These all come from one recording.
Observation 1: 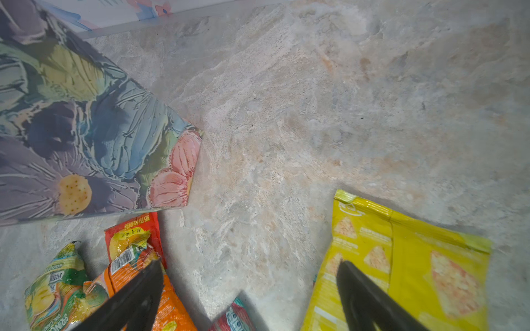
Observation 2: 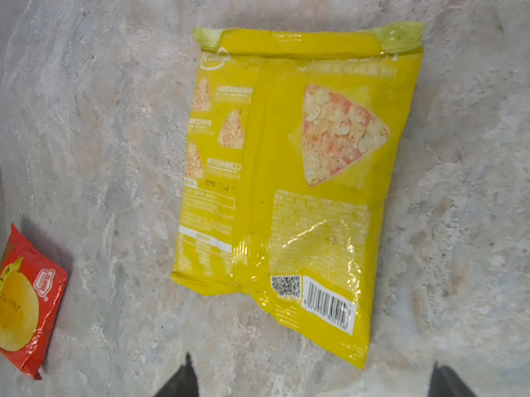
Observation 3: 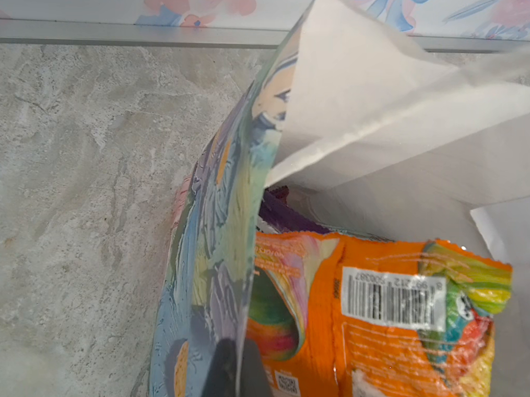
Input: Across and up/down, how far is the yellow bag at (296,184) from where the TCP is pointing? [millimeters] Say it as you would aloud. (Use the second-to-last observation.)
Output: seven millimetres to the left, nineteen millimetres up
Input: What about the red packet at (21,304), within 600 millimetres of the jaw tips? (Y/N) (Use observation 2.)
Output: Y
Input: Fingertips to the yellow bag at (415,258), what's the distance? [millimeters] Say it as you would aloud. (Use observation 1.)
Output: one hundred sixty-two millimetres
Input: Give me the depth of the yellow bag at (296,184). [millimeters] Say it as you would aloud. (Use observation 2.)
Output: one hundred sixty millimetres
